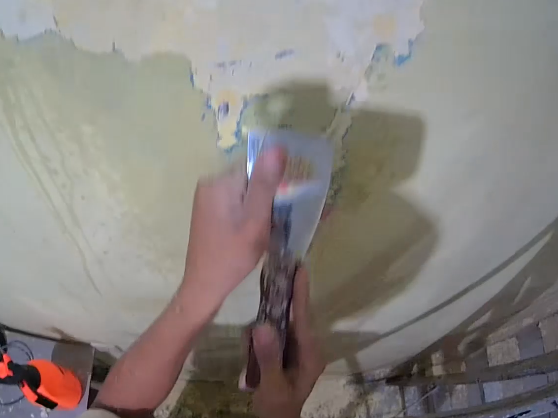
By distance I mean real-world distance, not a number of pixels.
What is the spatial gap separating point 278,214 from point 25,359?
96.6cm

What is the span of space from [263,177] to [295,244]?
5.4cm

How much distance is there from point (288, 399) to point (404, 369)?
1.417 metres

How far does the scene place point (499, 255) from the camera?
1.324 feet

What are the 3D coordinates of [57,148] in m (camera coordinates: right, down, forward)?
(-0.177, -0.053, 0.194)

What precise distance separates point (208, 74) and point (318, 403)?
1.520 metres

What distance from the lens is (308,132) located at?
21.4 centimetres

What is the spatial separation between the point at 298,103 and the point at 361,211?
0.464 feet

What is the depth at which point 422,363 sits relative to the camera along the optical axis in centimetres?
128.6

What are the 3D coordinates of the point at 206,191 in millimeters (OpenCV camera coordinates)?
(-48, -12, 198)

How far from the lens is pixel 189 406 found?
113.3 centimetres

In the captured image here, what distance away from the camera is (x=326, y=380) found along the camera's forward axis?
1327 millimetres

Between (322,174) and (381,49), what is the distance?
0.101 meters

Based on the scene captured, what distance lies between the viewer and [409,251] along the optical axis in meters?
0.376

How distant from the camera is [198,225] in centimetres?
20.3

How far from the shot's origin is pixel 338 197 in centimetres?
27.5

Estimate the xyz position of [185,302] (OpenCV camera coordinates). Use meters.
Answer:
(-0.066, 0.068, 0.203)

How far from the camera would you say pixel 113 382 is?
23.5cm
